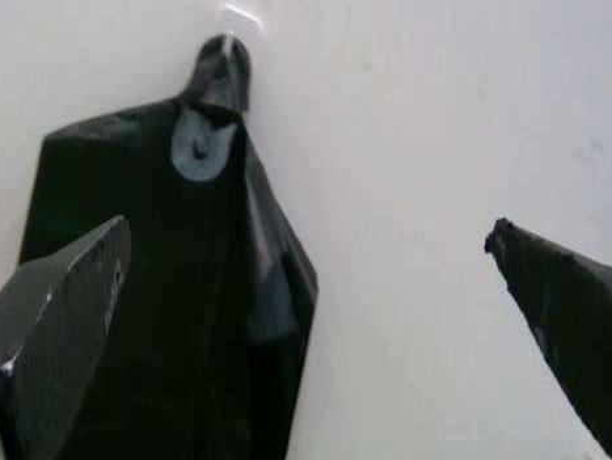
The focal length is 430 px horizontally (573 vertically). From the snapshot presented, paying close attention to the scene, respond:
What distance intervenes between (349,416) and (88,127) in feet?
1.16

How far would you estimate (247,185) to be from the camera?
39.9cm

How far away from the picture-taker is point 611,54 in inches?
18.51

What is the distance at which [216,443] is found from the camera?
42.0cm

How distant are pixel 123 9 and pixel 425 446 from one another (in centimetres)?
48.1

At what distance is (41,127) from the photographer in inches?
17.19

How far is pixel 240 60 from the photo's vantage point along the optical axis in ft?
1.38

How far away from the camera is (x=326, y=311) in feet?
1.52

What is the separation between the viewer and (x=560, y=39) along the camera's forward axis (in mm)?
467

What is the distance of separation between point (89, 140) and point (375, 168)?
0.956 feet

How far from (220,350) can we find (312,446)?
0.14m

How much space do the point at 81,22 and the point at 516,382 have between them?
55.1 cm

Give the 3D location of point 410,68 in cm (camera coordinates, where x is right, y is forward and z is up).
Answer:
(10.8, 45.8, 12.7)

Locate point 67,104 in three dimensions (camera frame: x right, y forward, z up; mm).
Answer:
(-260, 437, 103)

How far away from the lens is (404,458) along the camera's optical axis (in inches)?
18.72

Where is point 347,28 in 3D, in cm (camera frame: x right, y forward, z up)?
(4.3, 45.3, 15.9)

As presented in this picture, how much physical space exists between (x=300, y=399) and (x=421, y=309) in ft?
0.48

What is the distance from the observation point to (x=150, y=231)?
40.8 cm
